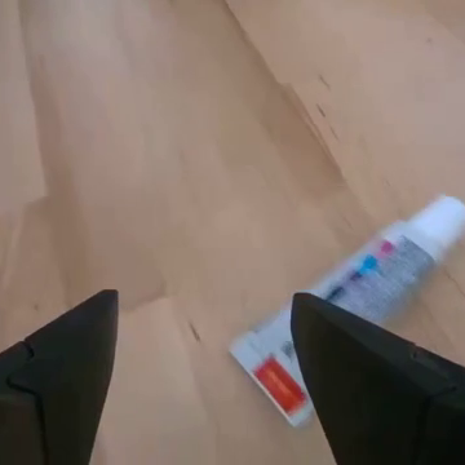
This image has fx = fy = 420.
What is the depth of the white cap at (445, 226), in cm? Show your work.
True size ≈ 1.6 cm
Opposite edges: (426, 207), (458, 239)
Apparent size = sqrt((458 - 426)^2 + (239 - 207)^2) = 45 px
Distance = focal length * true size / apparent size = 420 * 1.6 / 45 = 14.9 cm
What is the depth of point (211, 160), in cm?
21.3
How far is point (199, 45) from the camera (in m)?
0.257
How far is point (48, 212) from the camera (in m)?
0.220
